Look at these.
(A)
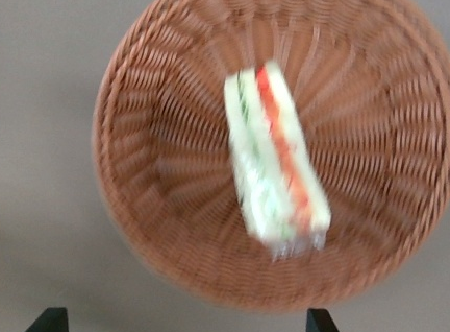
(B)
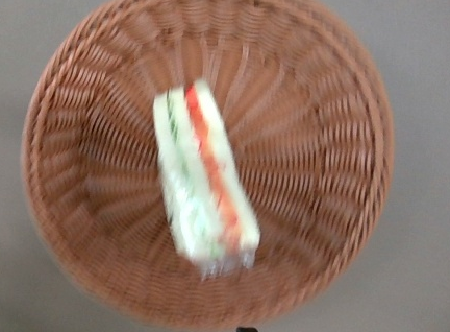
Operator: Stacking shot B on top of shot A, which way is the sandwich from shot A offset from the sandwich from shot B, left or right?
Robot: right
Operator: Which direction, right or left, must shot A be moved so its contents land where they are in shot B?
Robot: left
